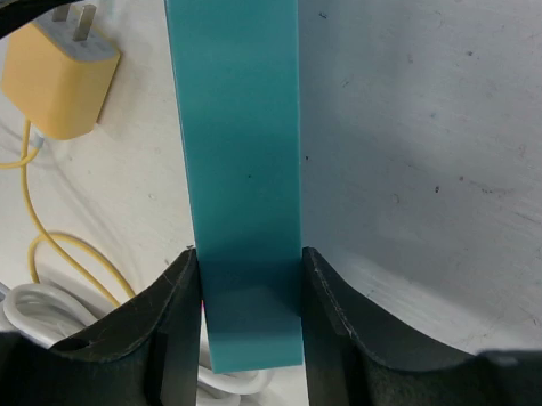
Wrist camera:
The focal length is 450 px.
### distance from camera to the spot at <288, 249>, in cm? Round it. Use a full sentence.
The z-distance from the camera to the spot at <288, 249> is 13 centimetres.

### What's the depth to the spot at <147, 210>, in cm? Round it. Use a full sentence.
From where the picture was taken, the spot at <147, 210> is about 22 centimetres away.

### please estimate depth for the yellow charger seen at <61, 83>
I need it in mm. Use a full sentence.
In camera coordinates, the yellow charger seen at <61, 83> has a depth of 174 millimetres.

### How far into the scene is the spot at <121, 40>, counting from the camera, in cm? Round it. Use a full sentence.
Seen from the camera, the spot at <121, 40> lies at a depth of 18 centimetres.

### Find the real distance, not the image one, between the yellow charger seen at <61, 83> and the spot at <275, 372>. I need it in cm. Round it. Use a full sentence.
Measured in 3D, the distance from the yellow charger seen at <61, 83> to the spot at <275, 372> is 16 centimetres.

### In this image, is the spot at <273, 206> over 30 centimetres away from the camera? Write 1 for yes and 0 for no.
0

